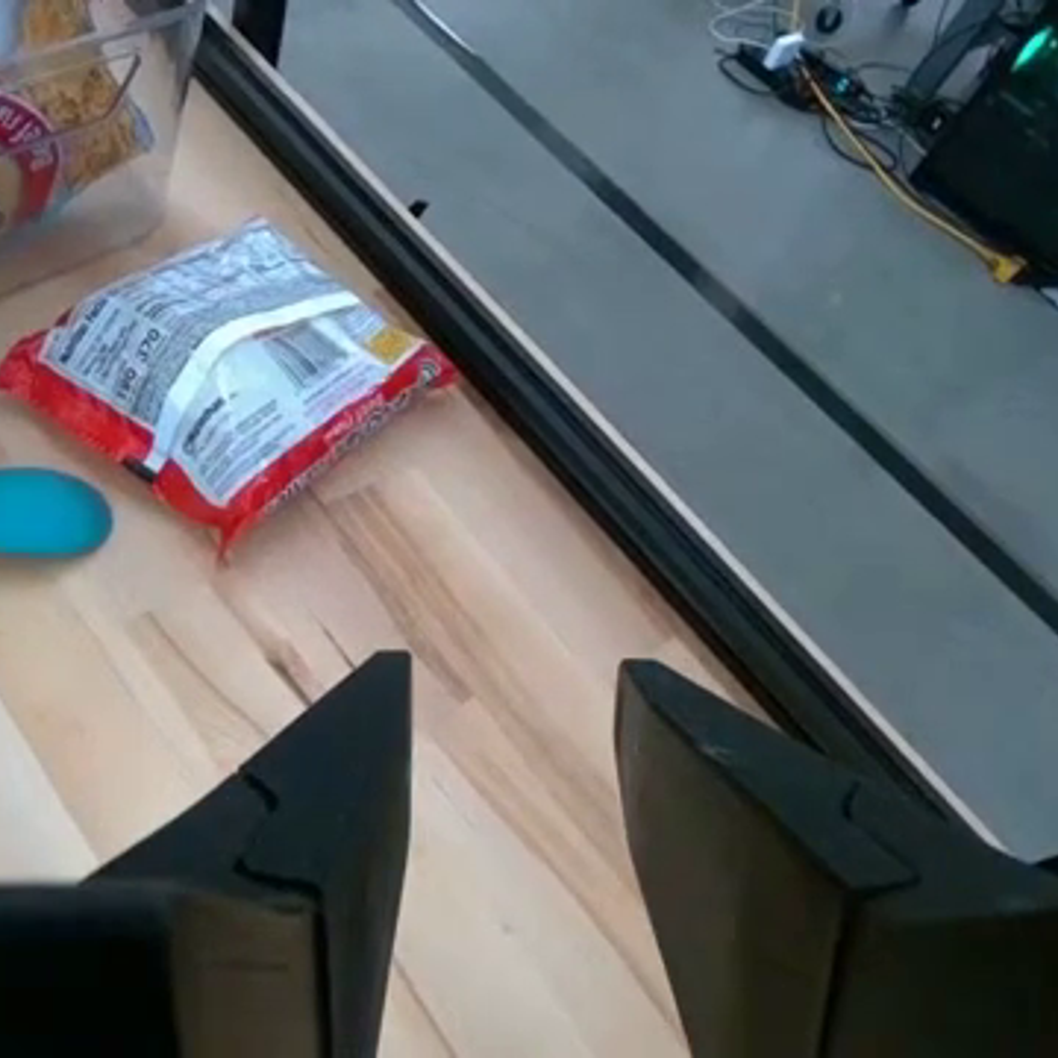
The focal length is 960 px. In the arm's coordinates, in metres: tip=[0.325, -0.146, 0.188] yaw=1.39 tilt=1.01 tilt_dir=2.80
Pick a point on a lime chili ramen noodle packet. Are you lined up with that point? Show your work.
Lime chili ramen noodle packet: pixel (224, 368)
Going straight down, the gripper lands at: (277, 1010)
Offset right in the picture ≈ -0.045 m
Offset up in the picture ≈ 0.189 m
Picture right, in the arm's axes = (cos(yaw), sin(yaw)) = (cos(1.39), sin(1.39)) = (0.180, 0.984)
Picture up, in the arm's axes = (-sin(yaw), cos(yaw)) = (-0.984, 0.180)
Move = offset right · picture right + offset up · picture up = -0.045 · (0.180, 0.984) + 0.189 · (-0.984, 0.180) = (-0.194, -0.010) m
New position = tip + move = (0.325, -0.146) + (-0.194, -0.010) = (0.131, -0.156) m
Length of the move = √((-0.194)² + (-0.010)²) = 0.194 m
Lined up (within 0.02 m)? 0.194 ≥ 0.02, so no
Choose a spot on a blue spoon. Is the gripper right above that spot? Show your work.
Blue spoon: pixel (13, 512)
Going straight down, the gripper lands at: (277, 1010)
Offset right in the picture ≈ -0.105 m
Offset up in the picture ≈ 0.143 m
Picture right, in the arm's axes = (cos(yaw), sin(yaw)) = (cos(1.39), sin(1.39)) = (0.180, 0.984)
Picture up, in the arm's axes = (-sin(yaw), cos(yaw)) = (-0.984, 0.180)
Move = offset right · picture right + offset up · picture up = -0.105 · (0.180, 0.984) + 0.143 · (-0.984, 0.180) = (-0.160, -0.078) m
New position = tip + move = (0.325, -0.146) + (-0.160, -0.078) = (0.165, -0.224) m
Length of the move = √((-0.160)² + (-0.078)²) = 0.178 m
Lined up (within 0.02 m)? 0.178 ≥ 0.02, so no
